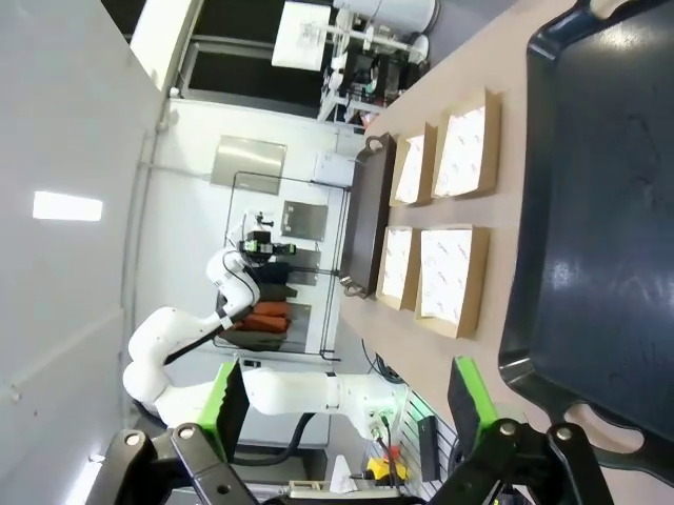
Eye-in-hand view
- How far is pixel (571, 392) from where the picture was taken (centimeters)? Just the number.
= 28.0
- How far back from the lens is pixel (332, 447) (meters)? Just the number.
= 4.156
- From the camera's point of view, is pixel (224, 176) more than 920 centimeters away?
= no
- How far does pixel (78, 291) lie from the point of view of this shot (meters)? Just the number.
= 2.795
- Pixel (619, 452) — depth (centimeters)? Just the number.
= 20.2
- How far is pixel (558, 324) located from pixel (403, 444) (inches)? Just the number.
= 27.8
